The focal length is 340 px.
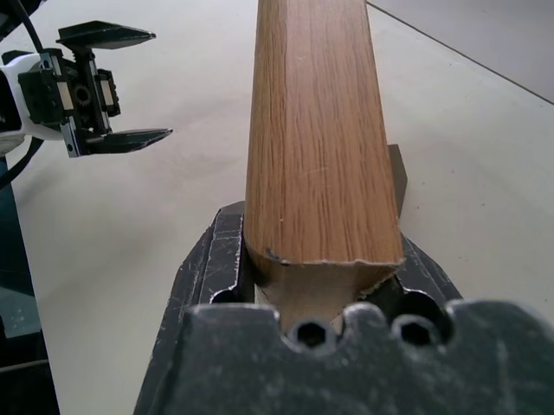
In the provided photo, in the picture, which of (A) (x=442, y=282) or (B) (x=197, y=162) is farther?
(B) (x=197, y=162)

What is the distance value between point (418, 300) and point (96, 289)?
25.6 cm

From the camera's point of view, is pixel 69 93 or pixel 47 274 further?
pixel 47 274

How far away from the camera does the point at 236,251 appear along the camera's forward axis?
0.236ft

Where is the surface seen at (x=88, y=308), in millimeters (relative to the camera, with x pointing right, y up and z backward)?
(-137, -76, -252)

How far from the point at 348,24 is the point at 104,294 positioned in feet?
0.816

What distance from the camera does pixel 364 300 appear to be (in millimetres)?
76

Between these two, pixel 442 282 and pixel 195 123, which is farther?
pixel 195 123

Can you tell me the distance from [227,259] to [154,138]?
7.55 inches

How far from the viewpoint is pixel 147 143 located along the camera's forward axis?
9.49 inches

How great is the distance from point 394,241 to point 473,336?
20mm

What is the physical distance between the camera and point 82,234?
0.288 meters

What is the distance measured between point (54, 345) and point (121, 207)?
0.113 m

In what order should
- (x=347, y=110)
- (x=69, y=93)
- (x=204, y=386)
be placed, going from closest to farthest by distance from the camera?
1. (x=204, y=386)
2. (x=347, y=110)
3. (x=69, y=93)

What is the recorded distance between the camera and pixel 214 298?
0.204 feet

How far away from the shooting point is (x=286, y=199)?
0.062 metres

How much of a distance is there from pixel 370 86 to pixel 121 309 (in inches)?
9.21

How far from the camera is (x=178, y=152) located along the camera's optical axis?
0.290m

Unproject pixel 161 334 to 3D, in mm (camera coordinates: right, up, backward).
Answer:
(-20, -23, -61)

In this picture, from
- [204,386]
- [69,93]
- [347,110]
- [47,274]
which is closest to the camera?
[204,386]

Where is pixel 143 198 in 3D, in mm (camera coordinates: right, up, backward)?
(-108, 7, -284)

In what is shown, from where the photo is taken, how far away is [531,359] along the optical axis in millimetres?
51

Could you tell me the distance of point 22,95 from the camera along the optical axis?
223 mm
